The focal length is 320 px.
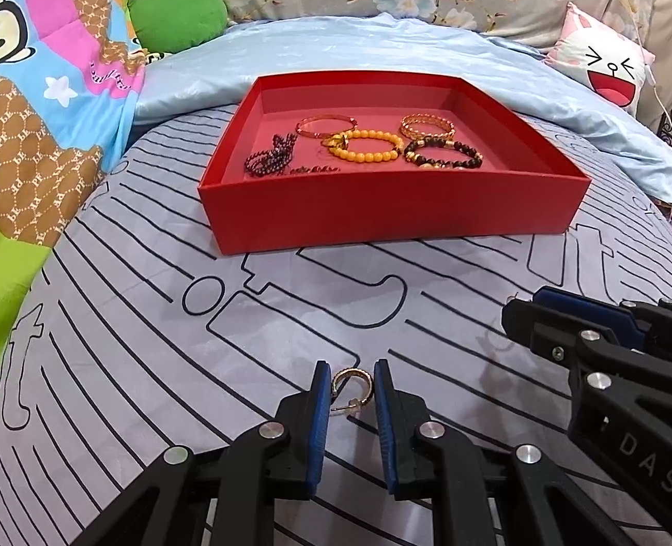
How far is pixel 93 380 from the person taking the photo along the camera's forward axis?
0.127m

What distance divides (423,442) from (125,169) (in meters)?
0.355

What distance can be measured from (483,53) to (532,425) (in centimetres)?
86.8

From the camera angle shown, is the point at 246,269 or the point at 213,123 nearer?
the point at 246,269

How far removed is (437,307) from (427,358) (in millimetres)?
30

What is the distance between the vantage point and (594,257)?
0.591 ft

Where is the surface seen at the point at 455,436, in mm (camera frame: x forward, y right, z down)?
(70, 31, 42)

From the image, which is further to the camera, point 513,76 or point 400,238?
point 513,76

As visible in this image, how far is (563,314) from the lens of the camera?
0.097 metres

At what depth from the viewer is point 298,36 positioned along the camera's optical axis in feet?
2.001

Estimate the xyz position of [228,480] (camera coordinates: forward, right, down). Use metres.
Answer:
(0.054, -0.023, 0.043)

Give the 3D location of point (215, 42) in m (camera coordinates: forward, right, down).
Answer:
(0.679, -0.346, -0.653)

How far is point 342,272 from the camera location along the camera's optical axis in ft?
0.568

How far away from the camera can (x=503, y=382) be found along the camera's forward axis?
0.128 meters

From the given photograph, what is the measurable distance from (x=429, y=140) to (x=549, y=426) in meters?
0.252

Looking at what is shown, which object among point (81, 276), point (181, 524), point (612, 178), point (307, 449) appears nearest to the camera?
point (181, 524)

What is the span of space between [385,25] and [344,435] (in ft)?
3.437

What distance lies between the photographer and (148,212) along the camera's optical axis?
0.218m

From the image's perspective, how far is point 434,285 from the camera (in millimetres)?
166

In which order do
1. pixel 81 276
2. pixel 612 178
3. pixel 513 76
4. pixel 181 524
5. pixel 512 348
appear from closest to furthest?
pixel 181 524 < pixel 512 348 < pixel 81 276 < pixel 612 178 < pixel 513 76

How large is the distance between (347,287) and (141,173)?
24.3 cm

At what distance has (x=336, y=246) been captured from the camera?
18.5 cm

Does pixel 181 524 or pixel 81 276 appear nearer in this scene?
pixel 181 524
